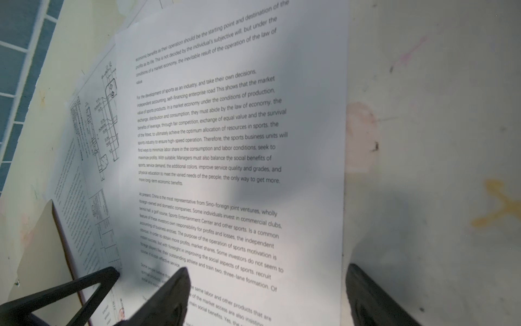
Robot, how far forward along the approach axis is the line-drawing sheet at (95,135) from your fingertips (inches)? 6 in.
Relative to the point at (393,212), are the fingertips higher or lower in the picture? The fingertips are lower in the picture.
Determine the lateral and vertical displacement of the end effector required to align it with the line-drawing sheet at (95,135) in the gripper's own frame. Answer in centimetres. It's 19 cm left and 3 cm up in the gripper's frame.
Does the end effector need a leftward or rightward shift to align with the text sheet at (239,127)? Confirmed: left.
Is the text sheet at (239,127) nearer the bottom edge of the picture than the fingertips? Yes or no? No.
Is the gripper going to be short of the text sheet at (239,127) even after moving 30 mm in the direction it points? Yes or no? yes
